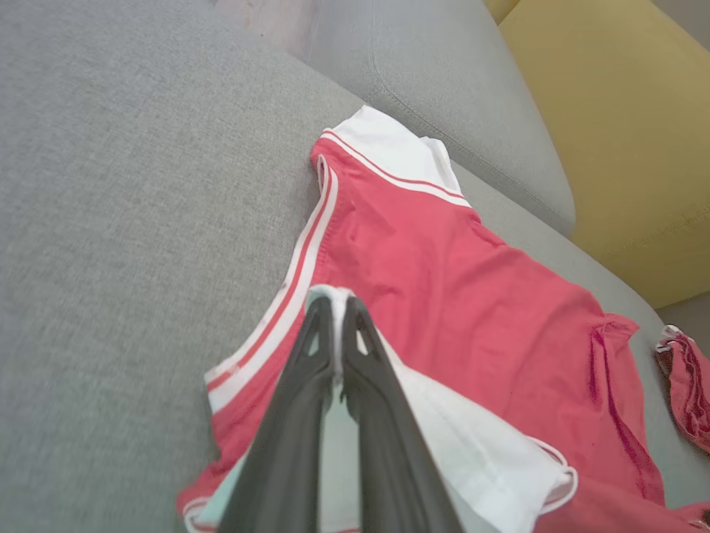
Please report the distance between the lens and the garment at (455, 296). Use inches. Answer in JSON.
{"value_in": 10.8}

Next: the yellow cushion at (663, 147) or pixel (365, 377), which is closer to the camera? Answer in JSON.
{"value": "pixel (365, 377)"}

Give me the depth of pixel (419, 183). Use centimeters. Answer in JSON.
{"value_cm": 31.7}

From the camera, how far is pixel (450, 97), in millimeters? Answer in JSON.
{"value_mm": 608}

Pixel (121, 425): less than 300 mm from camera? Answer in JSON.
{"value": true}

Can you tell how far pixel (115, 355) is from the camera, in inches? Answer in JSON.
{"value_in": 5.5}

